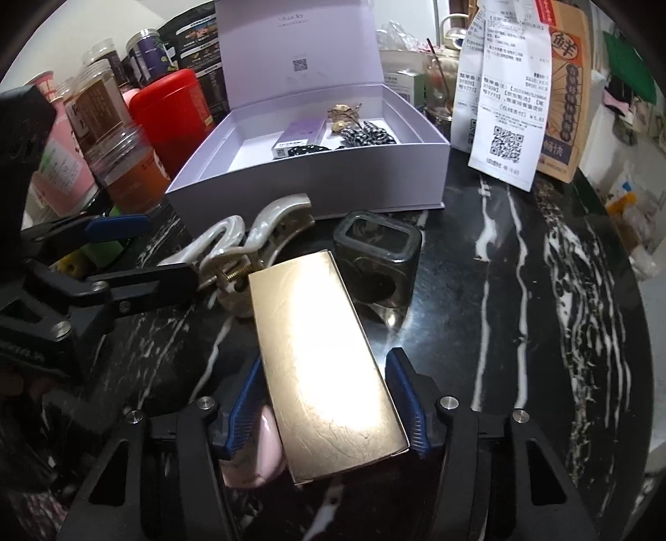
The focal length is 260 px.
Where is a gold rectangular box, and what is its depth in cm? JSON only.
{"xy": [336, 415], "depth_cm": 8.4}
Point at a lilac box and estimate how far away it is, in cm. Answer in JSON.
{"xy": [285, 75], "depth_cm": 26.4}
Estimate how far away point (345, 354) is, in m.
0.10
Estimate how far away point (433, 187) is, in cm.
17.4
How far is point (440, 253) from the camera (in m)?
0.17
